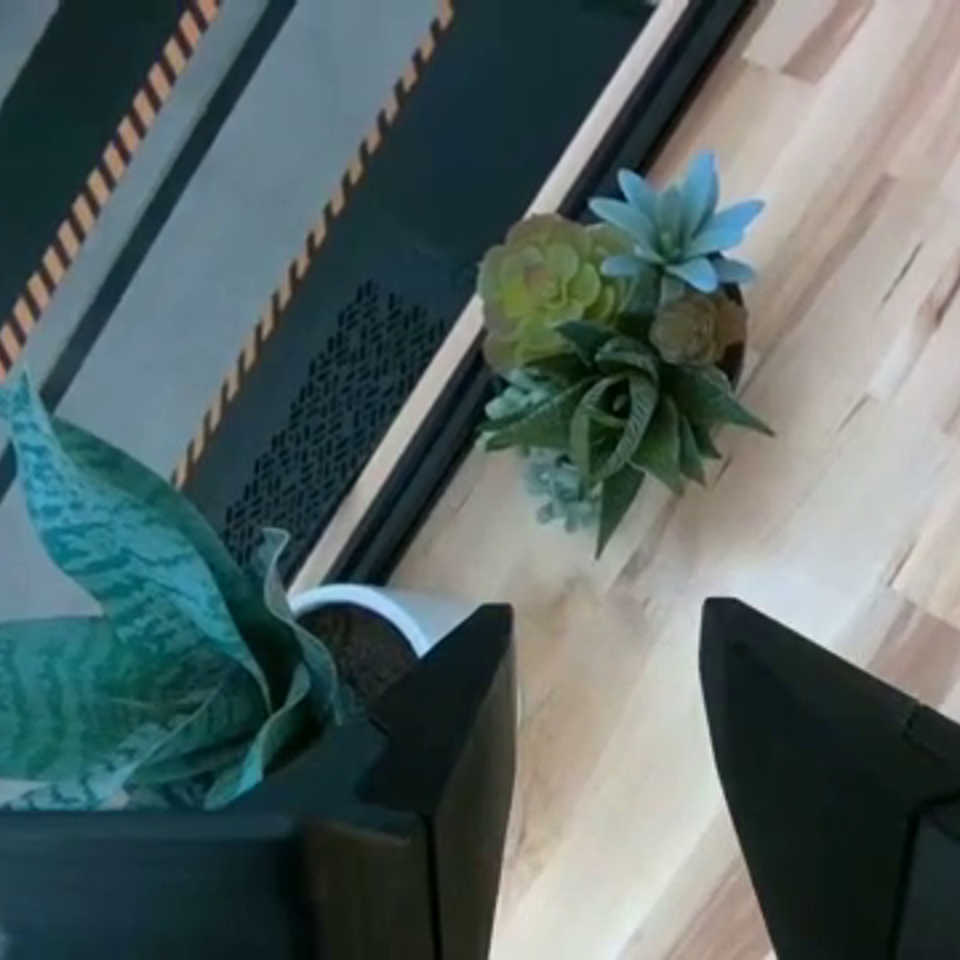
Along the approach vector, what's the offset from the TCP to the small succulent seen at (628,348) in m?
0.184
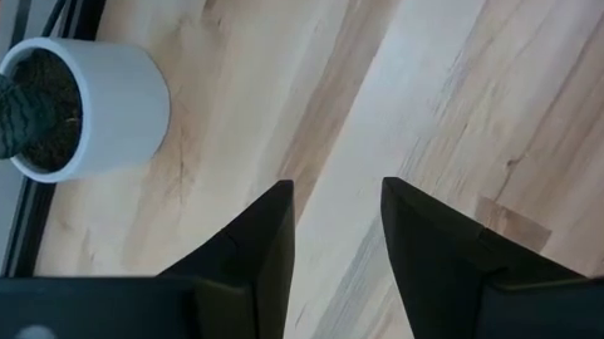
Along the approach vector, what's the offset from the TCP to the pot seen at (94,109) in m?
0.147
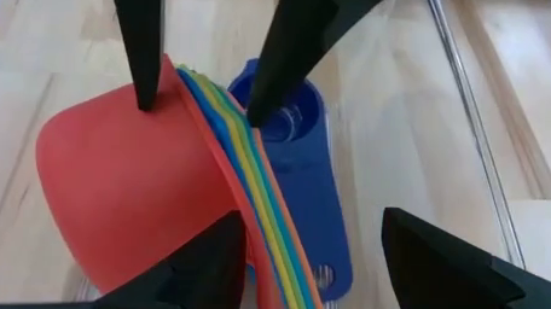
Along the approach vector, what's the offset from the TCP to the measuring cups seen at (129,191) in m?
0.010
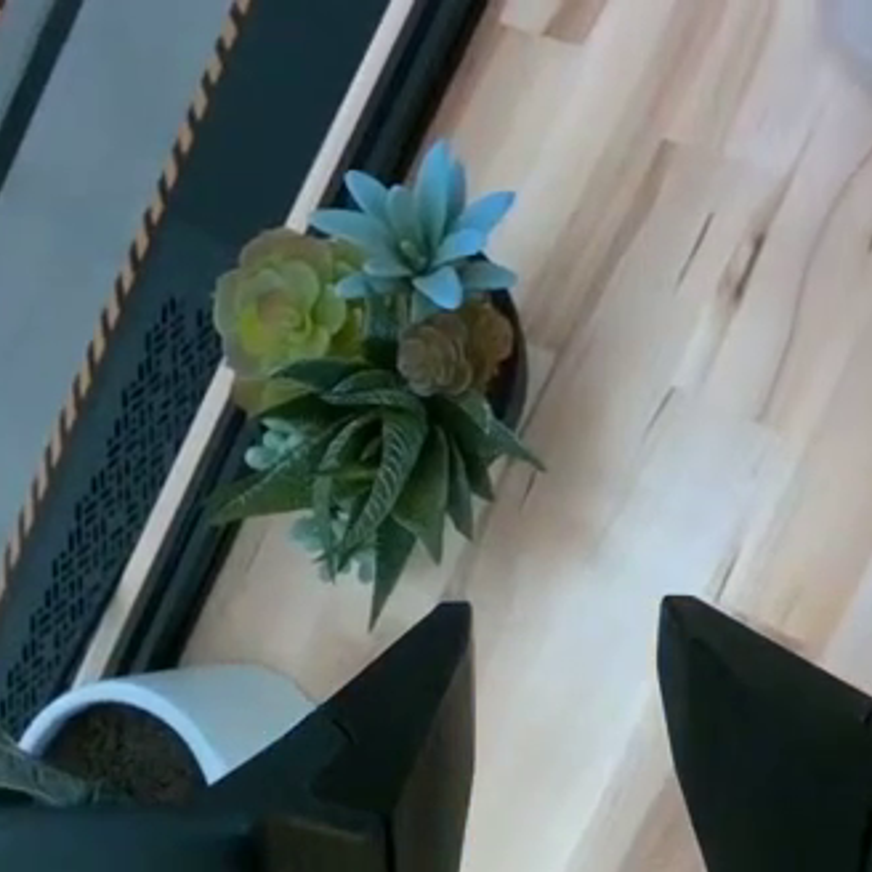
Along the approach vector, what's the offset from the TCP to the dark pot seen at (514,376) in m?
0.172
